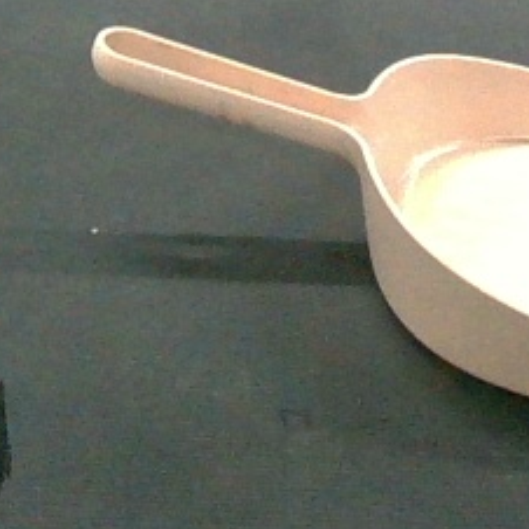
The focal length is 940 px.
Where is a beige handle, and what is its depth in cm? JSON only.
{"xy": [143, 64], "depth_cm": 42.5}
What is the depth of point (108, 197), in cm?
49.0
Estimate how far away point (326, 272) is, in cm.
44.5
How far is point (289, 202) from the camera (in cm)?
49.2
